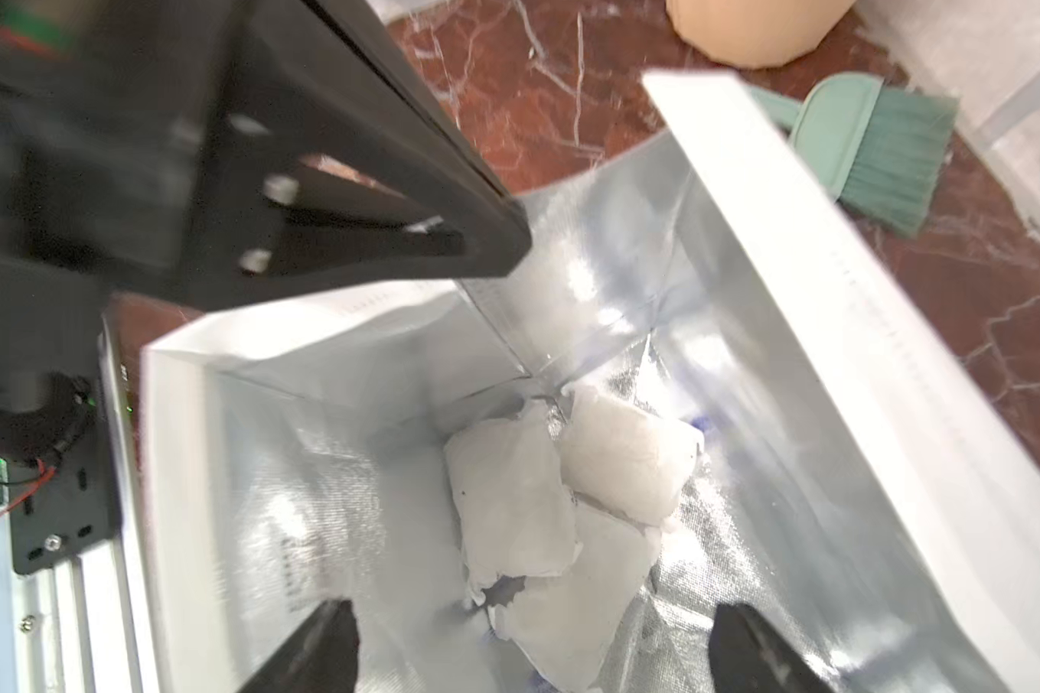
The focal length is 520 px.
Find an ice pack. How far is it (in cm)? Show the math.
Location: (515, 492)
Opposite edges: (456, 514), (566, 485)
Apparent size = sqrt((566 - 456)^2 + (514 - 485)^2) = 114 px
Physical size ≈ 7.4 cm
Depth = focal length * physical size / apparent size = 520 * 7.4 / 114 = 33.8 cm
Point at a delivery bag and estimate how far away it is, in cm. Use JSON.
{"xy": [847, 359], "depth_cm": 10.7}
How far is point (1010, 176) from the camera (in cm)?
42.7
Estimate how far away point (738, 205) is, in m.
0.12
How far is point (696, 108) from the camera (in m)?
0.13
